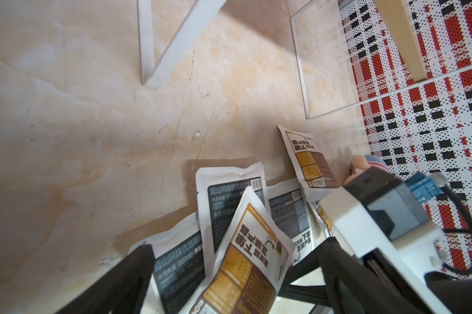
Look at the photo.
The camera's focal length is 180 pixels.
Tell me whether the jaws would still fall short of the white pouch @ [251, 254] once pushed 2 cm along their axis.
Yes
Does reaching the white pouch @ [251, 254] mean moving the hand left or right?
Right
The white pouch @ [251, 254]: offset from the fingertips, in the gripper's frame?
1.3 cm to the right, then 6.1 cm down, then 4.2 cm forward
